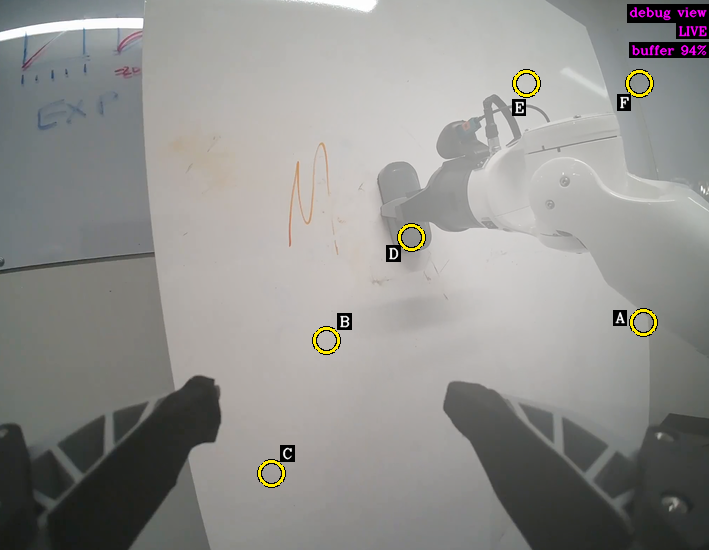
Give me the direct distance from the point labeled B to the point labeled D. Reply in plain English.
I get 17.8 cm.
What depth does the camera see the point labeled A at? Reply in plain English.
Roughly 87.5 cm from the viewpoint.
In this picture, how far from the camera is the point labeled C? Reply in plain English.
Close to 36.3 cm.
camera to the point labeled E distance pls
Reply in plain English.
Roughly 67.0 cm from the viewpoint.
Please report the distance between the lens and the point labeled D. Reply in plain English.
It's about 46.7 cm away.
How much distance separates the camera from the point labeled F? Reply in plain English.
Maybe 168.5 cm.
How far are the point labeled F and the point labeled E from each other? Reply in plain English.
Best guess: 179.0 cm.
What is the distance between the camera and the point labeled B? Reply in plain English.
Estimated at 41.5 cm.
